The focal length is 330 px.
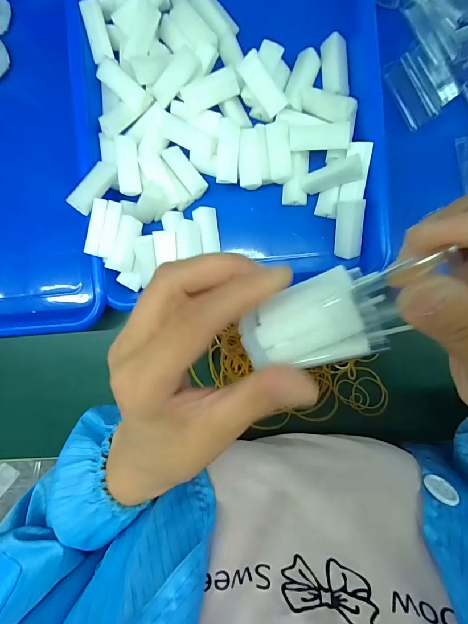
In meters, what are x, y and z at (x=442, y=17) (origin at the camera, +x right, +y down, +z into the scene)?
(0.164, -0.232, 0.262)

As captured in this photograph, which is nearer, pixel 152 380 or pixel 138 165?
pixel 152 380

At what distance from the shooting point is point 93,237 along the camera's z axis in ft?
0.884

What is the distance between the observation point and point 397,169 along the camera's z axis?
31.1cm

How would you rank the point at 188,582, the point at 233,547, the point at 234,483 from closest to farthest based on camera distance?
the point at 188,582, the point at 233,547, the point at 234,483

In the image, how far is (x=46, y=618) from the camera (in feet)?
0.646

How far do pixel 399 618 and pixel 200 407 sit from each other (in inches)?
5.16

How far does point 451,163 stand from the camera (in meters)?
0.287

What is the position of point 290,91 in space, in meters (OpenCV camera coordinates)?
(0.047, -0.184, 0.280)

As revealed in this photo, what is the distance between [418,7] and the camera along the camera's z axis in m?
0.265

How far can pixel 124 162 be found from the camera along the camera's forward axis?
0.281 meters

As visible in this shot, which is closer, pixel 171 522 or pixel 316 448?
pixel 171 522

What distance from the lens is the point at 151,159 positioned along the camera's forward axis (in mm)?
287

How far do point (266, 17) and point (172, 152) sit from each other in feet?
0.460

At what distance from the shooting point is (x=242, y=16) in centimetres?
28.8

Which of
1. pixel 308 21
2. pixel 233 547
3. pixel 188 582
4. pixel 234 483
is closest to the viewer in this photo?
pixel 188 582

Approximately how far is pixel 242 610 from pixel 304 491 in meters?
0.070

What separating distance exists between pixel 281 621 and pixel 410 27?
1.329ft

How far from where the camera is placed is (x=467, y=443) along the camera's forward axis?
0.748ft

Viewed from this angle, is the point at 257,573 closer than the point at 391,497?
Yes

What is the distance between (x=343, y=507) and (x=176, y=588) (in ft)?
0.336

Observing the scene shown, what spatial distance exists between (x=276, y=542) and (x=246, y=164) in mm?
267

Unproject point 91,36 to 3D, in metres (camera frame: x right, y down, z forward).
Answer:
(-0.122, -0.236, 0.286)
